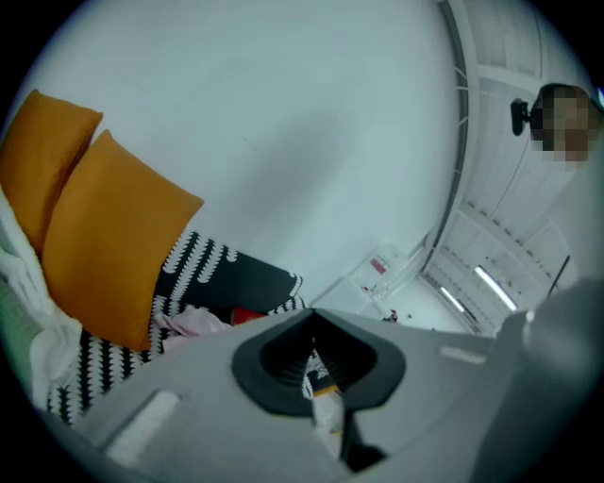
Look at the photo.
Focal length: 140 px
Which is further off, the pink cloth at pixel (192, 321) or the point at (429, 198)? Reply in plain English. It's the point at (429, 198).
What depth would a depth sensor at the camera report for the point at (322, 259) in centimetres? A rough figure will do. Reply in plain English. 96 centimetres or so.
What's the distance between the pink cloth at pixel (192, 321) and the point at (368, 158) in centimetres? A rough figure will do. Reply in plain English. 105 centimetres
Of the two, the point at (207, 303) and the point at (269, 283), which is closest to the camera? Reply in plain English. The point at (207, 303), it seems.
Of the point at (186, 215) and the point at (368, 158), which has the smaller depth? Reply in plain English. Looks like the point at (186, 215).
